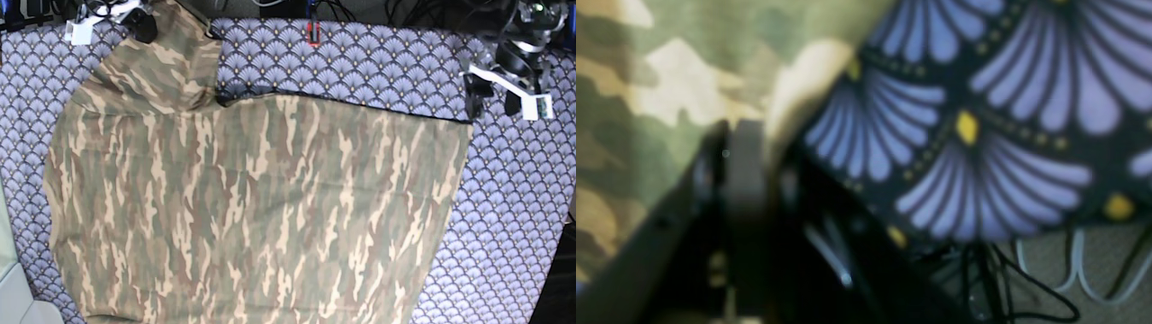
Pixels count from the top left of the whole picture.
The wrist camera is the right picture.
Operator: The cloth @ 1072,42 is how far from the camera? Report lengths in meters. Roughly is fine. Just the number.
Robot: 0.10
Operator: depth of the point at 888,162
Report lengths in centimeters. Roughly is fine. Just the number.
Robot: 11
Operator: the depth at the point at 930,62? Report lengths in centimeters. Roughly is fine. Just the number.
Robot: 11
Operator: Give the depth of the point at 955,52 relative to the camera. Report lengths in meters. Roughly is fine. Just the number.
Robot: 0.11
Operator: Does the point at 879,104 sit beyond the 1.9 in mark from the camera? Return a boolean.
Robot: True
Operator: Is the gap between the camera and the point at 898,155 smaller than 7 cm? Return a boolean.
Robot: False
